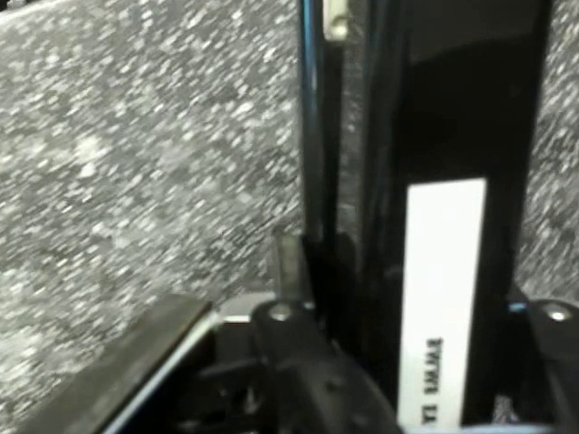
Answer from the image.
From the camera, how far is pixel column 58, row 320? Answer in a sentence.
It's roughly 28.9 cm from the lens.

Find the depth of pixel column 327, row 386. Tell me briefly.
Somewhere near 9.5 cm.

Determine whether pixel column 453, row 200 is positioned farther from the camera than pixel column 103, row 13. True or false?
False

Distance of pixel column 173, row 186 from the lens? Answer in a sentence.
I'd say 28.3 cm.

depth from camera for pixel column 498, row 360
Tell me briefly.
Maybe 12.6 cm.

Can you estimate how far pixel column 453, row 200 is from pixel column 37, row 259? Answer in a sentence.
The distance is about 22.1 cm.

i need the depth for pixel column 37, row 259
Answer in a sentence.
That's 28.3 cm.

